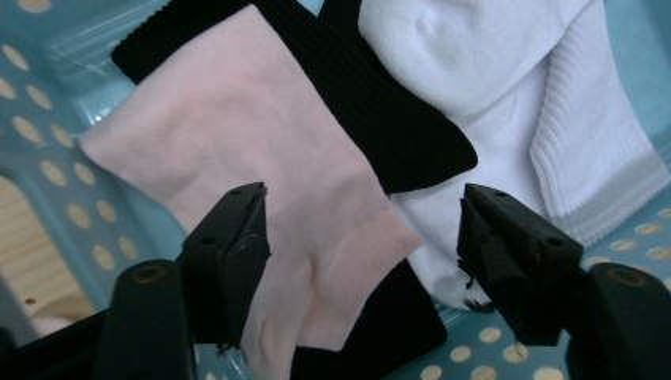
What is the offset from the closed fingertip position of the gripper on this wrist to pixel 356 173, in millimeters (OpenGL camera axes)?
(-2, 14, -15)

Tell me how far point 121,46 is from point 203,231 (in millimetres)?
103

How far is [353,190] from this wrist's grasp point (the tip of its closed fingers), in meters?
0.018

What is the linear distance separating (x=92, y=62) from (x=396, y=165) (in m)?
0.130

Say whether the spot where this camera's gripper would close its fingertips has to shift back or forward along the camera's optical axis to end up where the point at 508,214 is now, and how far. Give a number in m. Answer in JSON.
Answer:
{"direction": "back", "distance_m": 0.032}

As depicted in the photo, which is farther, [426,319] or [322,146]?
[426,319]

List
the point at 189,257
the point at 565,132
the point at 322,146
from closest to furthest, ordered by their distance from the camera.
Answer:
1. the point at 189,257
2. the point at 322,146
3. the point at 565,132

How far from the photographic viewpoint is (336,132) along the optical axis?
12.8 cm

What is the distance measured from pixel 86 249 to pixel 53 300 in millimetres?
63

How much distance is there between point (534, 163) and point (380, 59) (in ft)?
0.281

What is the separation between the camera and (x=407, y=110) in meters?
0.138

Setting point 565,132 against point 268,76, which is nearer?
point 268,76

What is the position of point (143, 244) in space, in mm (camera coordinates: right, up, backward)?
(-75, -21, -133)

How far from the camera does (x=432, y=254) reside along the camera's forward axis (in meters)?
0.155

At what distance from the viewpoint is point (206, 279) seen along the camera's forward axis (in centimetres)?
6.8

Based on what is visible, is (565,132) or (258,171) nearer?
(258,171)

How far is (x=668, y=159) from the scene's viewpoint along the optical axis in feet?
0.600

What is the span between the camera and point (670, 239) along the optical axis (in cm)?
14.5

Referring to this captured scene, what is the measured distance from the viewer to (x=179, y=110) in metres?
0.126

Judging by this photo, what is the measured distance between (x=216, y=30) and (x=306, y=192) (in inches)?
2.75

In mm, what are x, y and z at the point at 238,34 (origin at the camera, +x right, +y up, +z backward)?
(-37, 59, -129)

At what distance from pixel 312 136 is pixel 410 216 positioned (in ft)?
0.189

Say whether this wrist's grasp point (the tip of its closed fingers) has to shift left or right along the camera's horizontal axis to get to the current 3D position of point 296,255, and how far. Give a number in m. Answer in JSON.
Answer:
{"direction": "left", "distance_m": 0.024}

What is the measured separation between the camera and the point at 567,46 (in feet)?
0.500

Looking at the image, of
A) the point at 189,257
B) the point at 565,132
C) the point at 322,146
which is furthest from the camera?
the point at 565,132

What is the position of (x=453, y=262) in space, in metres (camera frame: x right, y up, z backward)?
(0.054, -0.033, -0.156)

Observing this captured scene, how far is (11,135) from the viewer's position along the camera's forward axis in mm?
98
